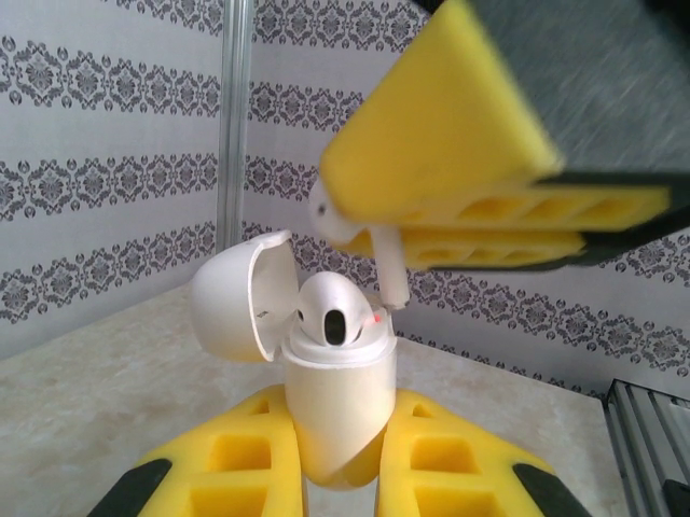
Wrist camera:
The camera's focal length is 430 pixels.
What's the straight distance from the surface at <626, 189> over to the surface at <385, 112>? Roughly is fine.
42mm

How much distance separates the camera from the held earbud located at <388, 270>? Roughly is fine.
93mm

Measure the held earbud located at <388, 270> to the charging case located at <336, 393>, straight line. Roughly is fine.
29mm

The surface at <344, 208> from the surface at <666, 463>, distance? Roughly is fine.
610mm

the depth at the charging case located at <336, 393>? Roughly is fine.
82mm

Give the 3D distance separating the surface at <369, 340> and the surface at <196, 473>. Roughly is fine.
38mm

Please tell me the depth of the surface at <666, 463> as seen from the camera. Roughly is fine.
488mm

